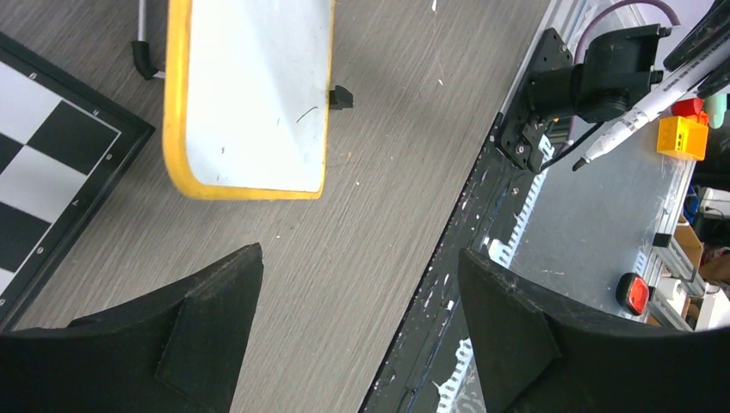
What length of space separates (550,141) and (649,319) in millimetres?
507

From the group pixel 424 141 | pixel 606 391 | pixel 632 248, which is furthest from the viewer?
pixel 632 248

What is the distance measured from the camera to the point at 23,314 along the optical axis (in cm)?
23.1

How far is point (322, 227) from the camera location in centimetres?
35.5

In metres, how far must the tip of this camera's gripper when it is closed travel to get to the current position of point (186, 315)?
0.075

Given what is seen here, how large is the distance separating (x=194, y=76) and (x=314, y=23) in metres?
0.172

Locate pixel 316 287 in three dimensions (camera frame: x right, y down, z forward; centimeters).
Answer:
(-4.6, 7.5, 35.6)

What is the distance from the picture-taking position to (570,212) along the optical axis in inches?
22.52

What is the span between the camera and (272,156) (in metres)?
0.205

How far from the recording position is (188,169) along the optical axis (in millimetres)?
129

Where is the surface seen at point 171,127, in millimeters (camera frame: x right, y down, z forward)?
(-64, -27, 122)

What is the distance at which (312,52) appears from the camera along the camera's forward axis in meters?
0.269

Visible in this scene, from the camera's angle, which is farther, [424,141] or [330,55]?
[424,141]

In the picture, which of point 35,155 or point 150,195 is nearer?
point 35,155

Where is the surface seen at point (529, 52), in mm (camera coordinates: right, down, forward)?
(226, -213, 505)

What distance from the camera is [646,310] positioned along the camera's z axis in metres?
0.710

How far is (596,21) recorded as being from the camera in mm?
551

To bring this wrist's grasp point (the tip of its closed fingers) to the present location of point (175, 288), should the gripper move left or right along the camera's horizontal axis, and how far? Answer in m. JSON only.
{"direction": "left", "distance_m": 0.048}

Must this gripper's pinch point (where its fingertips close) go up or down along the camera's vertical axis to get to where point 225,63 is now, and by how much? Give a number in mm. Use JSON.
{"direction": "up", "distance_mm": 75}

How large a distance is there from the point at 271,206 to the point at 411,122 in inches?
7.00

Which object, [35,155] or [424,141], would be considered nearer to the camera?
[35,155]

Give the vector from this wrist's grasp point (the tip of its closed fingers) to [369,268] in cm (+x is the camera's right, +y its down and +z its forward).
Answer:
(0.8, 4.4, 23.8)

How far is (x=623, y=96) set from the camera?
0.382 m

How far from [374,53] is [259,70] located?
222 millimetres

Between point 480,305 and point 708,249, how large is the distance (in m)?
3.910

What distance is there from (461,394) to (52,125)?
1.609ft

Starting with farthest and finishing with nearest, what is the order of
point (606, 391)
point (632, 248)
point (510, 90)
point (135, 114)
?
1. point (632, 248)
2. point (510, 90)
3. point (135, 114)
4. point (606, 391)
